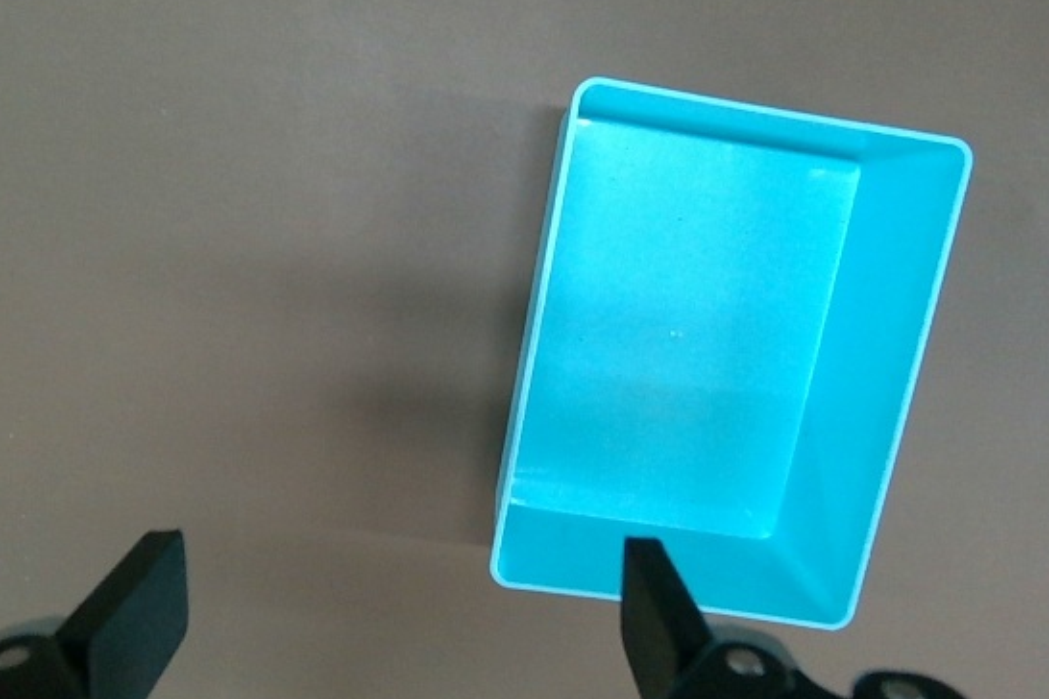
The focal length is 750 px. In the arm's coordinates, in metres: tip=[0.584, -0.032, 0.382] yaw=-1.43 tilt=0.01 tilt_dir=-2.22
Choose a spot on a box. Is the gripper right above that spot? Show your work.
Box: at (888, 379)
Where the gripper would land: (435, 302)
Offset right in the image ≈ 0.282 m
Offset up in the image ≈ -0.040 m
Image right, in the arm's axes = (cos(yaw), sin(yaw)) = (cos(-1.43), sin(-1.43)) = (0.140, -0.990)
Image up, in the arm's axes = (-sin(yaw), cos(yaw)) = (0.990, 0.140)
Move = offset right × image right + offset up × image up = 0.282 × (0.140, -0.990) + (-0.040) × (0.990, 0.140) = (0.000, -0.285) m
Goal = tip + move = (0.584, -0.032) + (0.000, -0.285) = (0.584, -0.317) m
Length of the move = √(0.000² + (-0.285)²) = 0.285 m
Lined up (within 0.02 m)? 0.285 ≥ 0.02, so no
